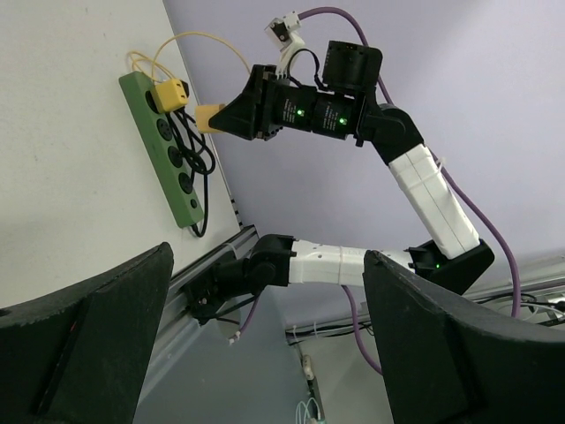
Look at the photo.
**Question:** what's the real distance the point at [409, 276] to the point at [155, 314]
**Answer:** 0.092 m

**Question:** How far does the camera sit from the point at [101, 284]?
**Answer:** 0.098 m

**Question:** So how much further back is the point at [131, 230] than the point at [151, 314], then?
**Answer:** 0.323 m

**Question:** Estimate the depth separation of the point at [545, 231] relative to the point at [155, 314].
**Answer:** 0.639 m

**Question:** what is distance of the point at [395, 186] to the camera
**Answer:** 0.809 m

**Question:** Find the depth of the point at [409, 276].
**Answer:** 0.108 m

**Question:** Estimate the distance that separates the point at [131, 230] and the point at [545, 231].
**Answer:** 0.852 m

